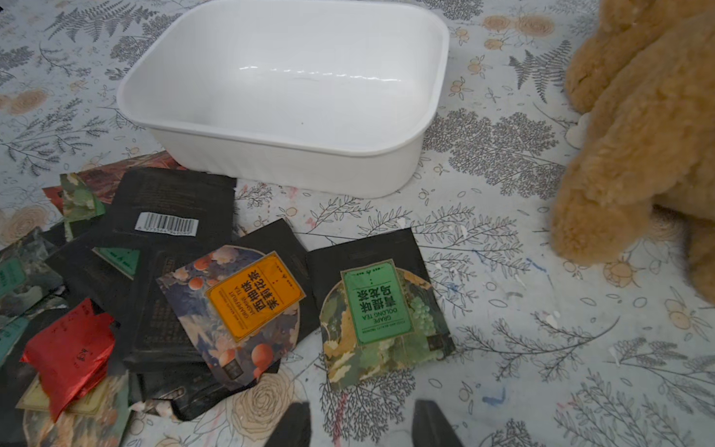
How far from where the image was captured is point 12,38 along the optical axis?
458 mm

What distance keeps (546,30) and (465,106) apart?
15.1 cm

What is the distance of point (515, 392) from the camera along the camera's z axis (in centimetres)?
18.4

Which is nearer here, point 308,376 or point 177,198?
point 308,376

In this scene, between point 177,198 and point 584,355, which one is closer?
point 584,355

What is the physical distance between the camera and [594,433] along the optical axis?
17.0 centimetres

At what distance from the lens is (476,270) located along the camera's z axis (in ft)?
0.736

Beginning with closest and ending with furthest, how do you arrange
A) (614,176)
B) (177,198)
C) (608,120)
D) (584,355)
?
(614,176) < (584,355) < (608,120) < (177,198)

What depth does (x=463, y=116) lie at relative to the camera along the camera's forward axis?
0.302m

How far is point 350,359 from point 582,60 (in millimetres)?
284

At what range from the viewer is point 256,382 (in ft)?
0.656

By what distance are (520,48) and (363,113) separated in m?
0.185

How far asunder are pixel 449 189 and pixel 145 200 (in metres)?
0.227

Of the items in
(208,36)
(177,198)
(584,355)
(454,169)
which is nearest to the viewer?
(584,355)

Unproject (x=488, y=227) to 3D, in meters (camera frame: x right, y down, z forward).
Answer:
(0.097, 0.003, 0.241)

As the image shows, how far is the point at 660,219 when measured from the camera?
0.232m

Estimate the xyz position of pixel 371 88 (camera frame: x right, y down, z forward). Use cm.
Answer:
(1.4, -12.7, 33.5)

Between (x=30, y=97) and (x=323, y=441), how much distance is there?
0.473 meters

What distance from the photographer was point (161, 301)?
19.5 centimetres

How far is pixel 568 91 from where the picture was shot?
0.944 ft

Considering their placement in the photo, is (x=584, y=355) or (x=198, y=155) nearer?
(x=584, y=355)

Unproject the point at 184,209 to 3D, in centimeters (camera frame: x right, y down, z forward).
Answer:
(-12.7, -0.9, 24.3)

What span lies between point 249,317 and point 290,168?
10.3 centimetres
